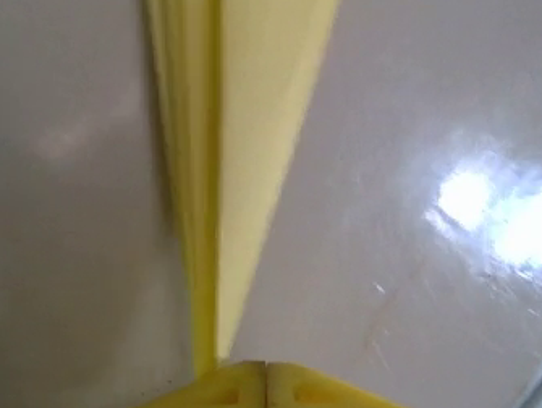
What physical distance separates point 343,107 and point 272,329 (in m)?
0.04

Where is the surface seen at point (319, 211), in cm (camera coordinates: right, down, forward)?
(0.8, 0.1, 10.4)

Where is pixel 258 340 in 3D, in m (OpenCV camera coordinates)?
(-0.002, 0.022, 0.105)

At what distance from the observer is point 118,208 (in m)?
0.08

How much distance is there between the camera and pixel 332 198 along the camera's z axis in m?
0.10

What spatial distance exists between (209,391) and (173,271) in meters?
0.02

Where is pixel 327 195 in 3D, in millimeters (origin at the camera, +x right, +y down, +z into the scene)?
(9, -2, 104)

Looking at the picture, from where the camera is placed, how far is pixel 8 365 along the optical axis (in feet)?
0.25

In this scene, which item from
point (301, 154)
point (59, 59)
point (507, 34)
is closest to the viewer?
point (59, 59)

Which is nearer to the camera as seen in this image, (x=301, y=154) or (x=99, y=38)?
(x=99, y=38)

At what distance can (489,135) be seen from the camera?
131 mm

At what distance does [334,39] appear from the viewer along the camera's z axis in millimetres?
92

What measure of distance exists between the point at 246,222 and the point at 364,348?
0.158 feet

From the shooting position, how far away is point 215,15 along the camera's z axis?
0.248 ft

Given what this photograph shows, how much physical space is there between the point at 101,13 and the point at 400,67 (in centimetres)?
5.4

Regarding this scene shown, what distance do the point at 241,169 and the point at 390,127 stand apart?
3.4 cm

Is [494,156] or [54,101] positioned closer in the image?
[54,101]

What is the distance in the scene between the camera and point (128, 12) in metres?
0.07

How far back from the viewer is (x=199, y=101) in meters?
0.08

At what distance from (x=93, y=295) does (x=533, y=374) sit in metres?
0.15

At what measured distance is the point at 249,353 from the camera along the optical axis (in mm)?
105

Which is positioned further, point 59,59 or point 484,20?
point 484,20

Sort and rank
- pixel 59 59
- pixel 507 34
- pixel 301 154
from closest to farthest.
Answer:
pixel 59 59, pixel 301 154, pixel 507 34
